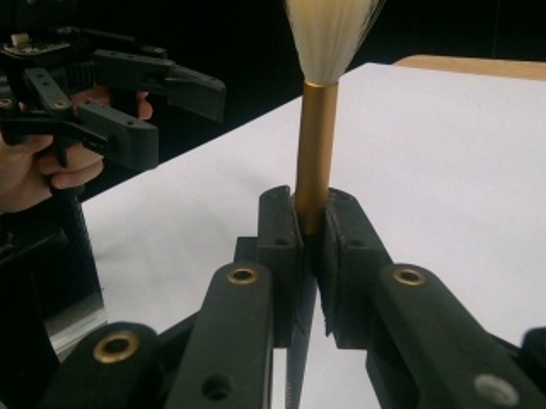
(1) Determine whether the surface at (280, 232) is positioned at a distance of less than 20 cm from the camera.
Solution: yep
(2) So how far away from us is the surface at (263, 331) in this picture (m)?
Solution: Roughly 0.057 m from the viewpoint.
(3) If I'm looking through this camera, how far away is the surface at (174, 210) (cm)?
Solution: Maybe 40.2 cm.
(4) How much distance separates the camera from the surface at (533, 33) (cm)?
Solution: It's 128.5 cm away.
